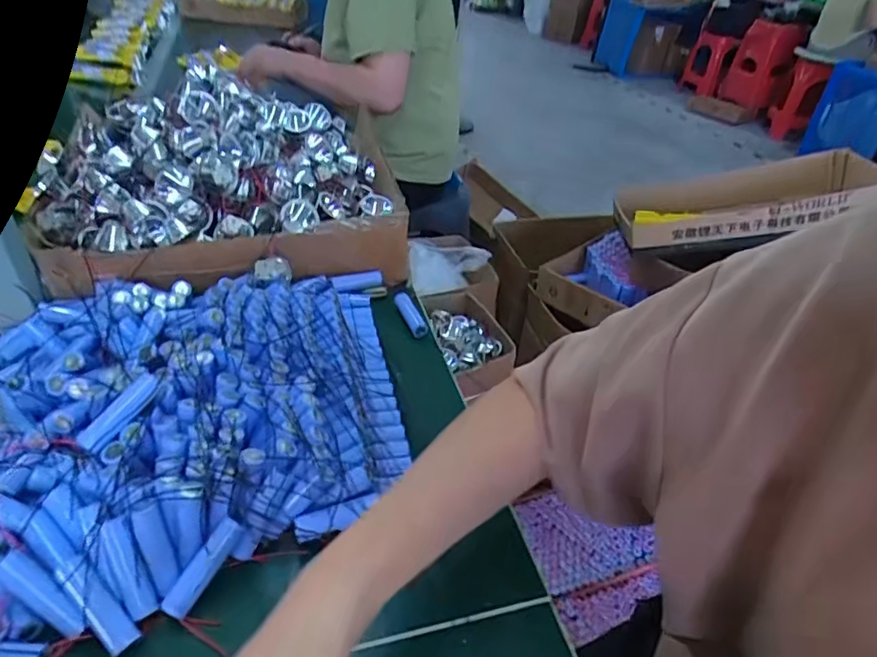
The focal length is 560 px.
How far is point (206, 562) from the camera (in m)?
0.363
